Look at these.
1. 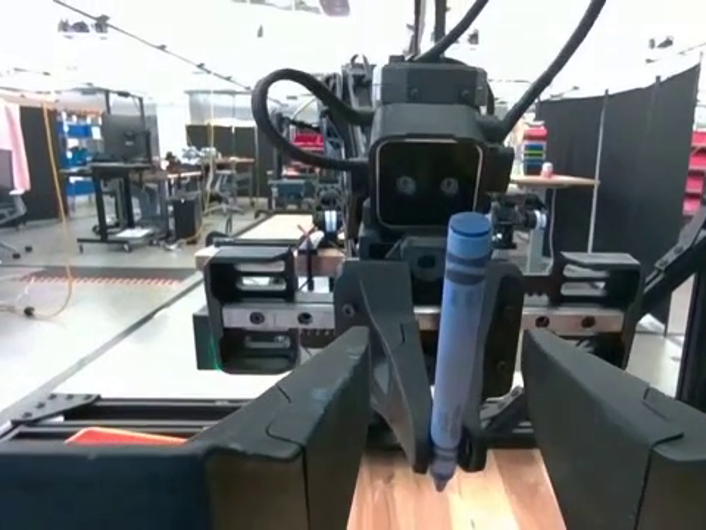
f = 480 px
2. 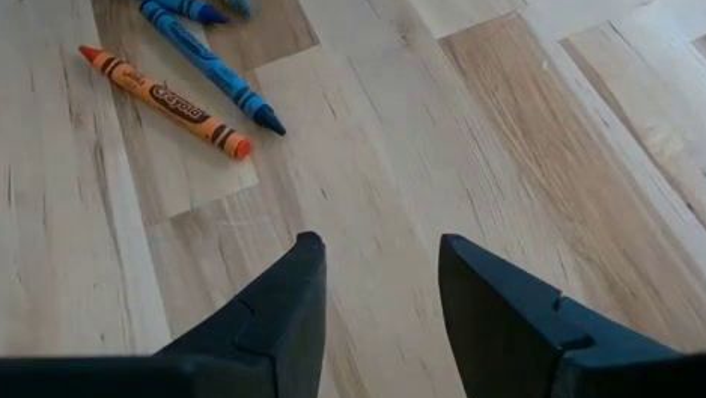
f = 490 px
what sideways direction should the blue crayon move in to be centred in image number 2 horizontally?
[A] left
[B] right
B
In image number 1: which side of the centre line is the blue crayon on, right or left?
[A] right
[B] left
A
